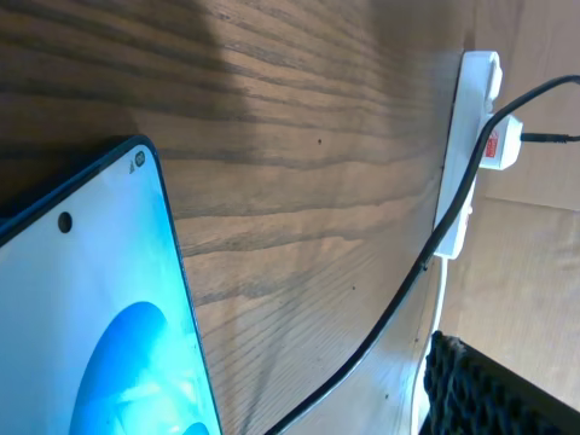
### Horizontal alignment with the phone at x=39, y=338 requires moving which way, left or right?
Pretty sure it's left.

